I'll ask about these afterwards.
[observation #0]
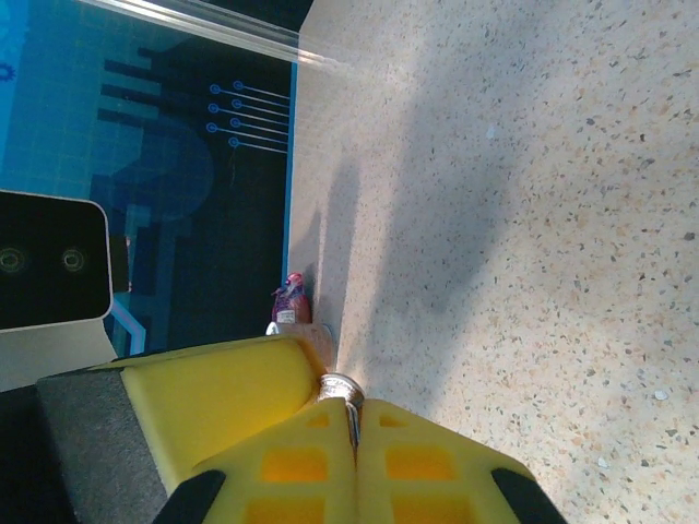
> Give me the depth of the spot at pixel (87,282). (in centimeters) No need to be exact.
14 centimetres
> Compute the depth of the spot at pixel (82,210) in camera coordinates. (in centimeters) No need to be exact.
15 centimetres
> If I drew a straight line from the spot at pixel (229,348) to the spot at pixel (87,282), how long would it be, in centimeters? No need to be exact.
8 centimetres
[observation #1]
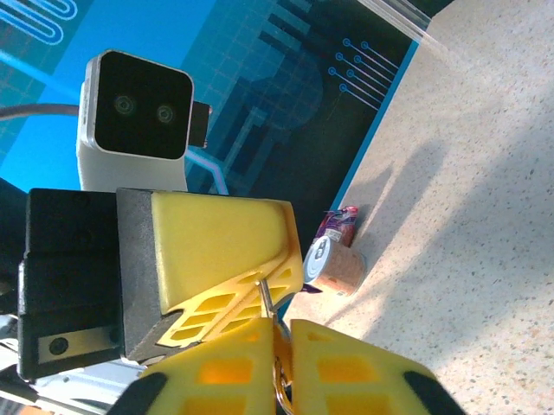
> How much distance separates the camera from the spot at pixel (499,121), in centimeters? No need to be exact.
37 centimetres
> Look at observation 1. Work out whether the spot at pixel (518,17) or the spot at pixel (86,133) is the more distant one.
The spot at pixel (518,17)
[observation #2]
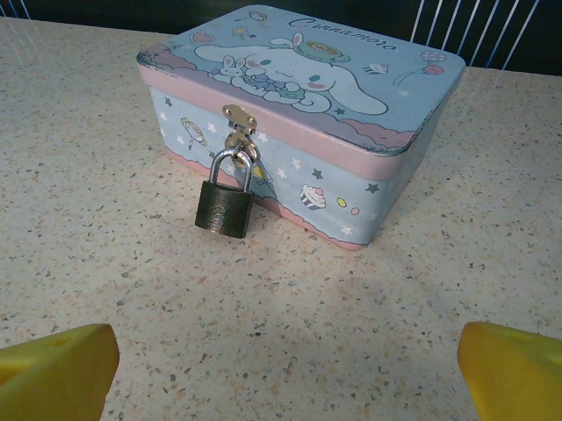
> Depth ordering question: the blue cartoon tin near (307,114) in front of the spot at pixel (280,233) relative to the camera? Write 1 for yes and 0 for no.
1
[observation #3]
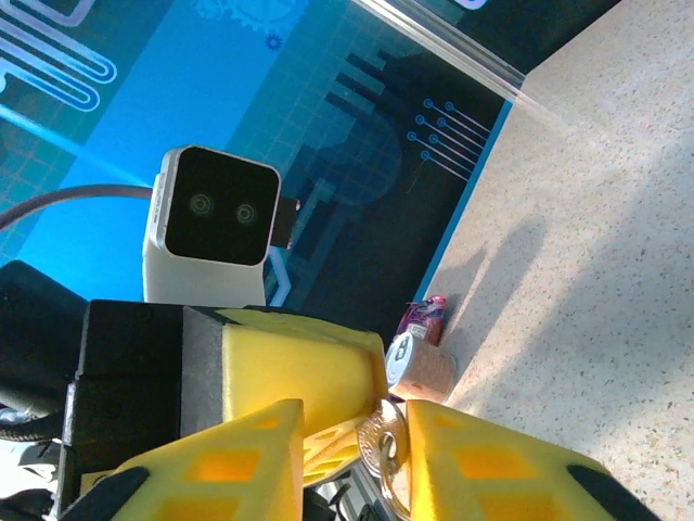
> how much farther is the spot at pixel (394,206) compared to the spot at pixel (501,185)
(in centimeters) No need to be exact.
14 centimetres
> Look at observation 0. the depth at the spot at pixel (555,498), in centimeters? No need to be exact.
20 centimetres
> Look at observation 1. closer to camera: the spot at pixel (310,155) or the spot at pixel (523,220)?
The spot at pixel (523,220)
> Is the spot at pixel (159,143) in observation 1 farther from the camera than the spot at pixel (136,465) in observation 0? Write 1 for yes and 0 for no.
1
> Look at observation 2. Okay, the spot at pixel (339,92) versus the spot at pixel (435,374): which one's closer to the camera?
The spot at pixel (435,374)
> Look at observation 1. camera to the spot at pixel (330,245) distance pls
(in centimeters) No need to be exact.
47 centimetres
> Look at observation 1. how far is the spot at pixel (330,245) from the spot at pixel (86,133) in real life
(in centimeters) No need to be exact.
37 centimetres
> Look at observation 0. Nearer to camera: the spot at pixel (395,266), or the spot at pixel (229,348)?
The spot at pixel (229,348)
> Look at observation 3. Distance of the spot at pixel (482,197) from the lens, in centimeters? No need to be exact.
68 centimetres
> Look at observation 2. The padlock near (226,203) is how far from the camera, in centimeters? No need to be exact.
20 centimetres
